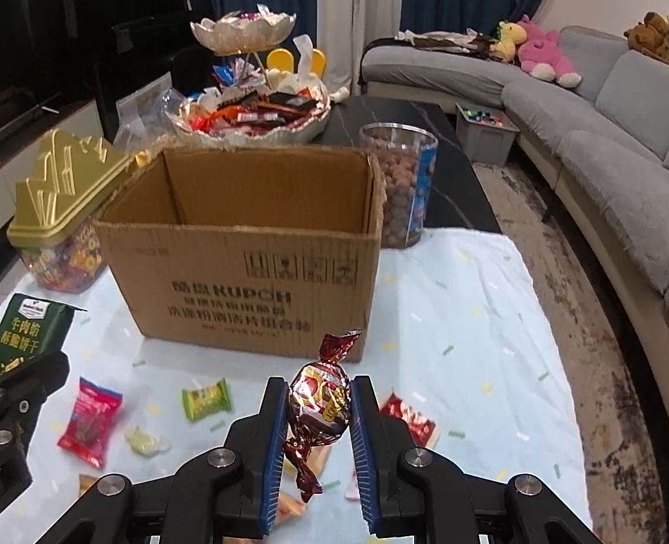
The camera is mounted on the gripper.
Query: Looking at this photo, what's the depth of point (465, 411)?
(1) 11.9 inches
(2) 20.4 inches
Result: (1) 11.9 inches
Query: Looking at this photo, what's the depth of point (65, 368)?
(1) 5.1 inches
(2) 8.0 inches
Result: (1) 5.1 inches
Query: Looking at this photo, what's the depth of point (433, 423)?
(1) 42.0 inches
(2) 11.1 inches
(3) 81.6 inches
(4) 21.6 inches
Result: (2) 11.1 inches
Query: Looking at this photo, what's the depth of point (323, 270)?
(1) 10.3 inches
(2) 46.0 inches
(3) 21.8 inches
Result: (1) 10.3 inches
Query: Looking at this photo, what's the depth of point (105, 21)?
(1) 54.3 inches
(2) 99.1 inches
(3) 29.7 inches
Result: (1) 54.3 inches
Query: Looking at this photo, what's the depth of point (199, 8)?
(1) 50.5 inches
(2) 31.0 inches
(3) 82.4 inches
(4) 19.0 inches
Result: (3) 82.4 inches
